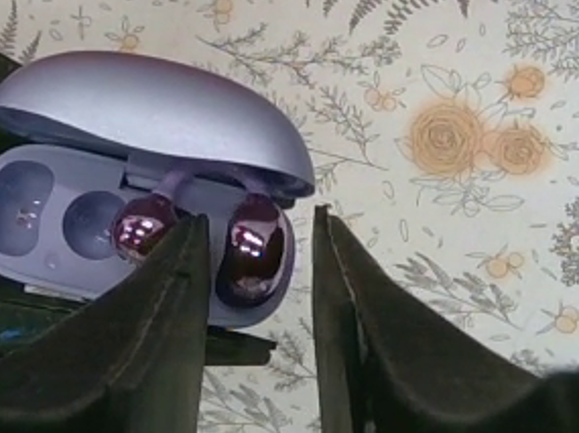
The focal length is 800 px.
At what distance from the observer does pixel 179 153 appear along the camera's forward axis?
137 millimetres

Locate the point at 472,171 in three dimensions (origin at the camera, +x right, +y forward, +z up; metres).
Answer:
(0.104, 0.458, 0.026)

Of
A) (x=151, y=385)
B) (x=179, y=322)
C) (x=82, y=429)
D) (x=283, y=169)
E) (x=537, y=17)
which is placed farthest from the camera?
(x=537, y=17)

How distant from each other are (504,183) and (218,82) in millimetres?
342

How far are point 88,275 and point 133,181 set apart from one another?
0.020m

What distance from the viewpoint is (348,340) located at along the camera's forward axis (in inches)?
3.76

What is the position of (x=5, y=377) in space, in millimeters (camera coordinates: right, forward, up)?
(-27, 76, -15)

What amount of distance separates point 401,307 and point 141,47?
407mm

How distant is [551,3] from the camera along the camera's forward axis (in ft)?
1.486

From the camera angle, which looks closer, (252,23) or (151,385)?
(151,385)

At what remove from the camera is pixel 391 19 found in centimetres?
46.2

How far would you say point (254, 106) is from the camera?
0.142 m

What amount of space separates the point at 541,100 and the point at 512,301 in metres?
0.115

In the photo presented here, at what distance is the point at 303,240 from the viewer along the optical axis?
0.469m

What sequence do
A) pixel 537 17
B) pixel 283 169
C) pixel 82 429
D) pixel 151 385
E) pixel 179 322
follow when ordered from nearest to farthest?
pixel 82 429 → pixel 151 385 → pixel 179 322 → pixel 283 169 → pixel 537 17

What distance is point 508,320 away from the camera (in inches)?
18.02

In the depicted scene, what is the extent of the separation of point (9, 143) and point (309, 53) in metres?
0.318

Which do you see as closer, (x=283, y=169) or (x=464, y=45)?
(x=283, y=169)

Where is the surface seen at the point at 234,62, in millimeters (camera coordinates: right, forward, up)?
(-33, 471, 93)

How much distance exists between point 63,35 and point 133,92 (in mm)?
374

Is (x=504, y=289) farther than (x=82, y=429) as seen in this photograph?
Yes

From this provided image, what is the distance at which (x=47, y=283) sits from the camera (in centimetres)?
15.2

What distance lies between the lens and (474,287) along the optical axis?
459 mm
